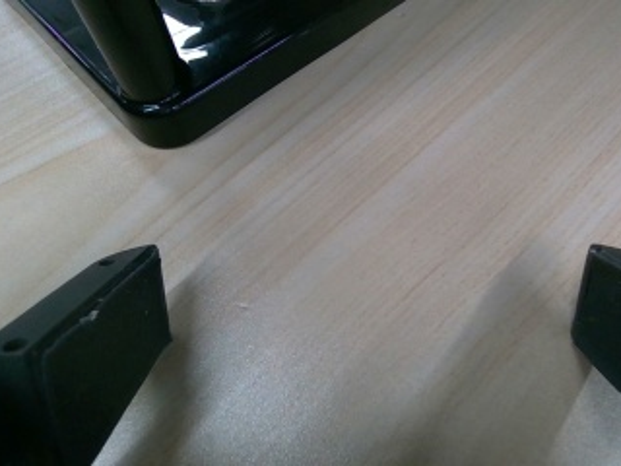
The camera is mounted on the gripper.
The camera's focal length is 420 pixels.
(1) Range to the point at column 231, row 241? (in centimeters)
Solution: 10.8 cm
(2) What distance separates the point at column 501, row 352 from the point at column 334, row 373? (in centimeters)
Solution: 3.8 cm
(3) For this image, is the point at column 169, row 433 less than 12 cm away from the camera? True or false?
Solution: true
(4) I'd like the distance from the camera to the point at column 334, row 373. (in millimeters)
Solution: 93 mm
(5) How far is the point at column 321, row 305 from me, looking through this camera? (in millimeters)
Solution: 100 mm
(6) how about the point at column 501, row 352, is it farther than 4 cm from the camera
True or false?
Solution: true
